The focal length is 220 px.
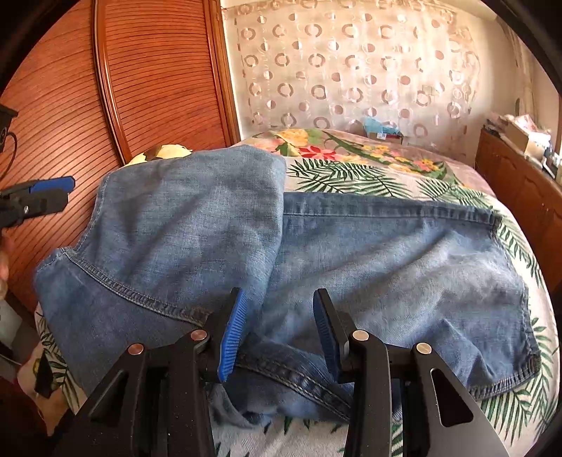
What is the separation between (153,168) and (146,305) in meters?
0.158

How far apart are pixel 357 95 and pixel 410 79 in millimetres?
512

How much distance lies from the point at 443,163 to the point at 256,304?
1337mm

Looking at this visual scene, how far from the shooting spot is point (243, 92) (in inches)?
70.85

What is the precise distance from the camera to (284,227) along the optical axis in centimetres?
22.3

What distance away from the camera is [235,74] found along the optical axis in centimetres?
167.6

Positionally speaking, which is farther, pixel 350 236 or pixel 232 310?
pixel 350 236

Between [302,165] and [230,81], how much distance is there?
203.5 centimetres

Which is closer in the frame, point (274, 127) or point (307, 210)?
point (307, 210)

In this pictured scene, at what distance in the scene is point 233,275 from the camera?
0.155 meters

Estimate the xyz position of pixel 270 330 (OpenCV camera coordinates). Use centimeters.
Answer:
(-0.6, 6.2, 14.5)

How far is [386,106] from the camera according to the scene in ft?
4.708

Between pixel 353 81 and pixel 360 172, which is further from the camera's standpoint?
pixel 353 81

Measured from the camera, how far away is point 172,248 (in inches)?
6.64

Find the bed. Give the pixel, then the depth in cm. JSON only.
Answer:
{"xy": [351, 168], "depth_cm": 33.4}

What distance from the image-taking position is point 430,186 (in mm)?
286

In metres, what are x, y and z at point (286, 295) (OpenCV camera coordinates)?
(0.005, 0.042, 0.166)

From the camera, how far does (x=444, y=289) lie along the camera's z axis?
139 mm
